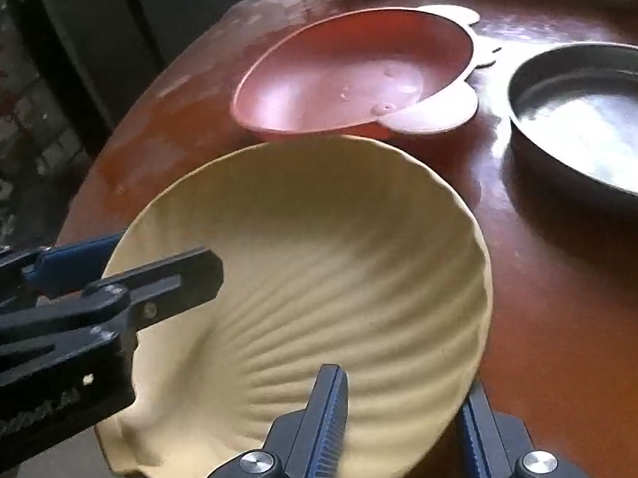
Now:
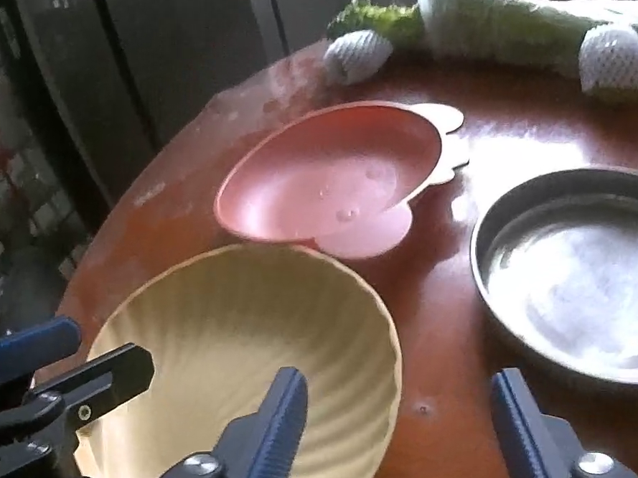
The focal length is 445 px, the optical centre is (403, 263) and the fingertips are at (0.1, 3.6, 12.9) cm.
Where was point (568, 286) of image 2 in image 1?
[593, 137]
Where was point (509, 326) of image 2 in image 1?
[542, 149]
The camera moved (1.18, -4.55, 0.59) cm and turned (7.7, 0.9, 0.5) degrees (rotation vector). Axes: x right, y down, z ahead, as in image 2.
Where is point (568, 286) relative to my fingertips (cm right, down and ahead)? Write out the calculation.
Same point in image 1: (593, 137)
Lens distortion: too large to triangulate
Depth by eye ≈ 20.0 cm
Right of the camera ≈ 7.8 cm
Down from the camera ≈ 1.1 cm
Offset = (right, down, depth) − fingertips = (7.8, 1.1, 20.0) − (0.1, 3.6, 12.9) = (7.7, -2.5, 7.1) cm
If I closed now, would that point be between the fingertips? no
